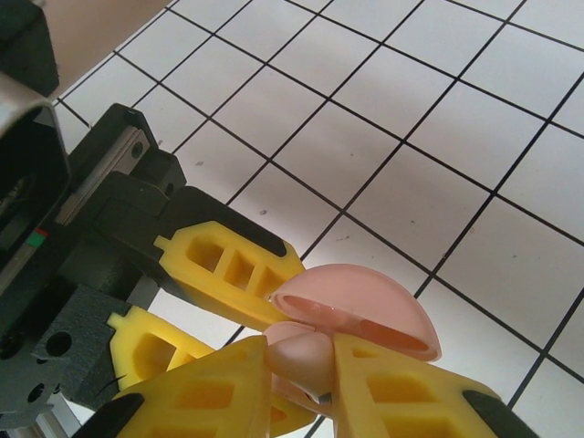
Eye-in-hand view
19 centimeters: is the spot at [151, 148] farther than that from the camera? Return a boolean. false
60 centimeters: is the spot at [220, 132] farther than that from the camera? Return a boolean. false
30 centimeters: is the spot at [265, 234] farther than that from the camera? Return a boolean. false
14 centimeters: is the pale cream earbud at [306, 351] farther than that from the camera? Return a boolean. false
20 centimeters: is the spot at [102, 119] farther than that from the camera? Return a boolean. false
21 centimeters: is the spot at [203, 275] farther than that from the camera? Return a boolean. false
